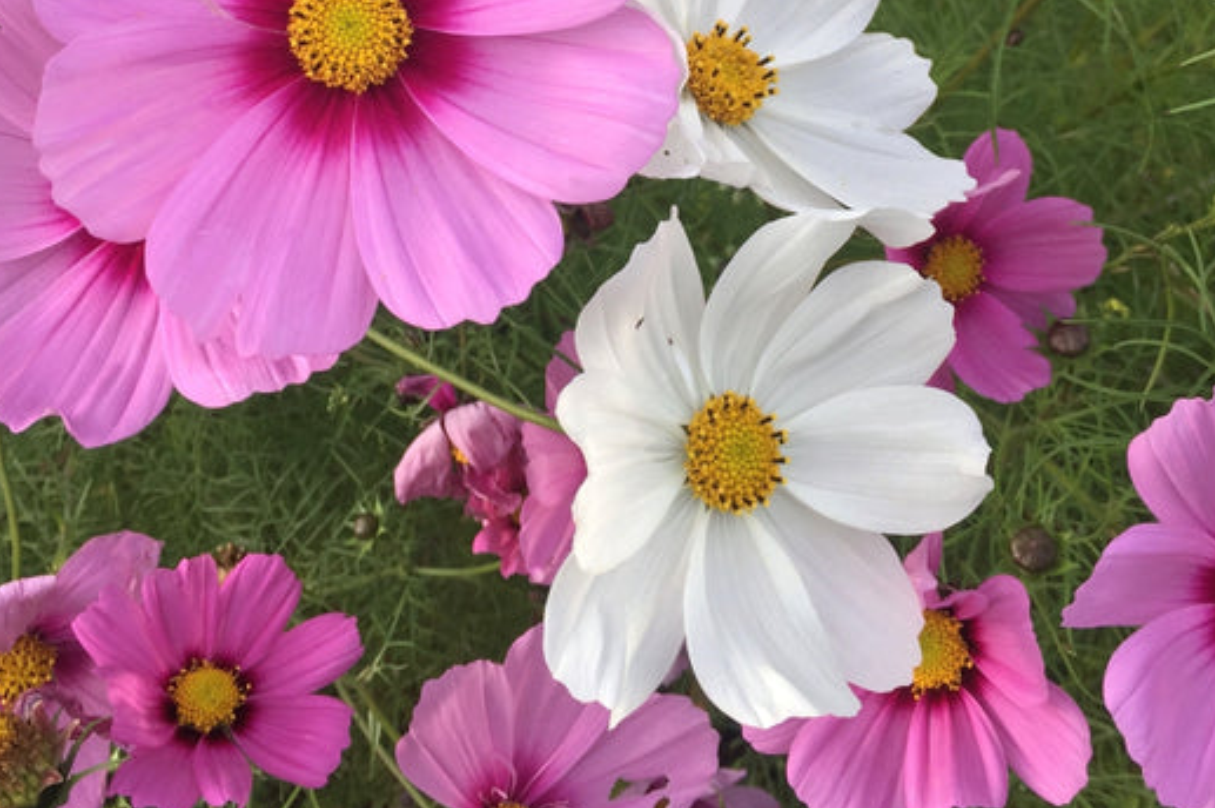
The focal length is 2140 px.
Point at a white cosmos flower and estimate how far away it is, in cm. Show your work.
Position in the image: (757, 475)
Opposite edges: (706, 691), (823, 217)
Size in the image = sqrt((823 - 706)^2 + (691 - 217)^2) = 488 px
Real size: about 7.0 cm
Depth = focal length * real size / size in the image = 2140 * 7.0 / 488 = 30.7 cm
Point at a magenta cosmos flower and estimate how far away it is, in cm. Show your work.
Position in the image: (344, 43)
Opposite edges: (43, 15), (673, 57)
Size in the image = sqrt((673 - 43)^2 + (57 - 15)^2) = 631 px
Real size: about 7.9 cm
Depth = focal length * real size / size in the image = 2140 * 7.9 / 631 = 26.8 cm
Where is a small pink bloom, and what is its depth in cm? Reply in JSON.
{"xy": [941, 722], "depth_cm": 36.1}
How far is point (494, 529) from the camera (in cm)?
35.5
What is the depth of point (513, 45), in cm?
27.8
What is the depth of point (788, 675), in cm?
29.8
